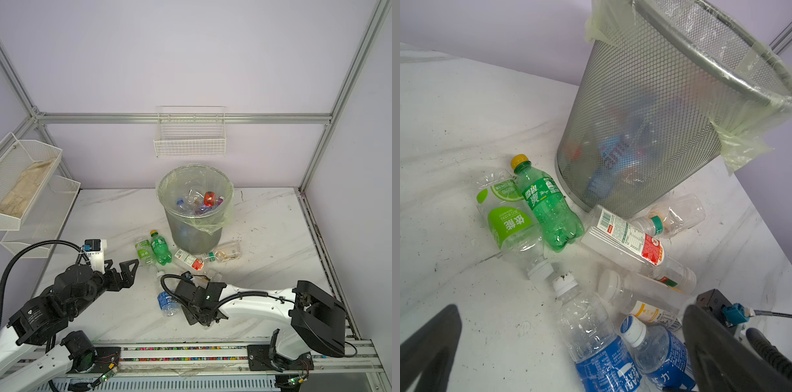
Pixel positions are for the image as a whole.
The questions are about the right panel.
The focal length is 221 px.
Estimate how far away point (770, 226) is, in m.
0.674
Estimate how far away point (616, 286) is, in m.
0.318
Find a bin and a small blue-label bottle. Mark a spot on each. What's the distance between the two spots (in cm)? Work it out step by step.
Bin: at (639, 135), depth ≈ 27.5 cm
Small blue-label bottle: at (659, 352), depth ≈ 28.2 cm
Gap in the image plane ≈ 26.0 cm
Depth gap = 28.2 − 27.5 = 0.7 cm
Total distance = √(gap in the image plane² + depth gap²) = √(26.0² + 0.7²) = 26.0 cm
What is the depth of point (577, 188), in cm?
39.5
